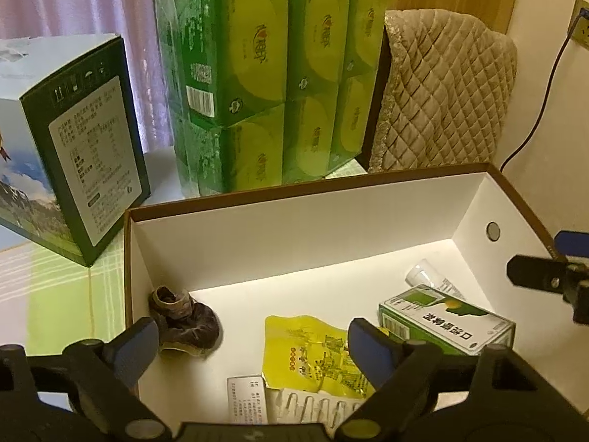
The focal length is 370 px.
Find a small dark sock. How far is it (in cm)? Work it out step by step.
Position in the image: (187, 324)
Edges: (180, 351), (189, 294)
Size in pixels = sqrt((189 - 180)**2 + (351 - 294)**2) = 58 px
Actual size ~ 4.7 cm
Depth = focal length * actual size / size in pixels = 370 * 4.7 / 58 = 30.0 cm
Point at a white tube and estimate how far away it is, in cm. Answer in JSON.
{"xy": [431, 278], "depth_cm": 34.7}
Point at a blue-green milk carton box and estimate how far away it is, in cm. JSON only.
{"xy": [36, 148], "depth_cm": 24.7}
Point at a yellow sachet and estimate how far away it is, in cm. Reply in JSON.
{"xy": [310, 356], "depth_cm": 28.8}
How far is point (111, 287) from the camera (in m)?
0.350
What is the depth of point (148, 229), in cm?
27.3
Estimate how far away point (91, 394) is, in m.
0.070
